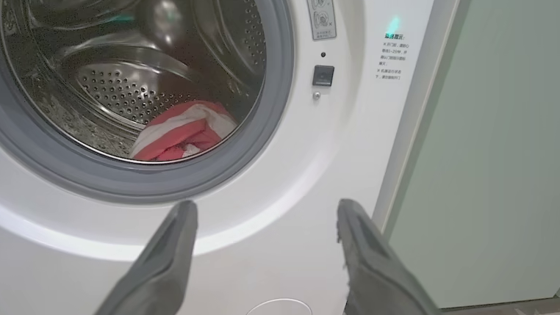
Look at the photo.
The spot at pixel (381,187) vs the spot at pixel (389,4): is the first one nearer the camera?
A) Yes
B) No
B
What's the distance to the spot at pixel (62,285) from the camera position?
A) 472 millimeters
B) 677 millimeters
A
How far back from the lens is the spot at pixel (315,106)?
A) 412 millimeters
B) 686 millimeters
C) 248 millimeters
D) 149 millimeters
A
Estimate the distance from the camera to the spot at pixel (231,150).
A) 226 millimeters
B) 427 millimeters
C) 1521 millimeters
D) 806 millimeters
B
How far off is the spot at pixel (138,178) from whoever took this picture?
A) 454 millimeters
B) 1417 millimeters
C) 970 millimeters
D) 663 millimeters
A
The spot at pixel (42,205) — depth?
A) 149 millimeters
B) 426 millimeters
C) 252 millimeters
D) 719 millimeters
B
